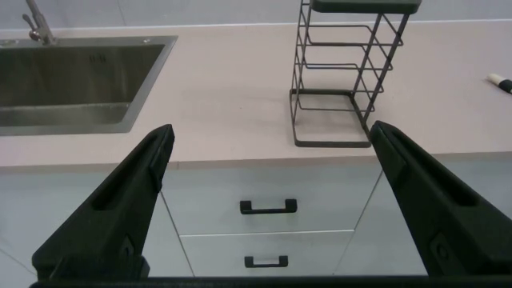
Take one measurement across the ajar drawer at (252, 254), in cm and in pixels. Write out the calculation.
Actual size ≈ 36.4 cm
Edges: (188, 257), (342, 252)
Apparent size = √((342 − 188)² + (257 − 252)²) = 154 px
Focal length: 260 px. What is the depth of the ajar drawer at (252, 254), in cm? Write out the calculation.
Depth = focal length × actual size ÷ apparent size = 260 × 36.4 ÷ 154 = 61.5 cm
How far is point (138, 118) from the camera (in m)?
0.444
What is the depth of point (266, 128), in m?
0.426
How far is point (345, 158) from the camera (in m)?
0.381
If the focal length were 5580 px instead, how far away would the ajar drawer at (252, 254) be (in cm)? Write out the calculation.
Depth = focal length × actual size ÷ apparent size = 5580 × 36.4 ÷ 154 = 1318.9 cm
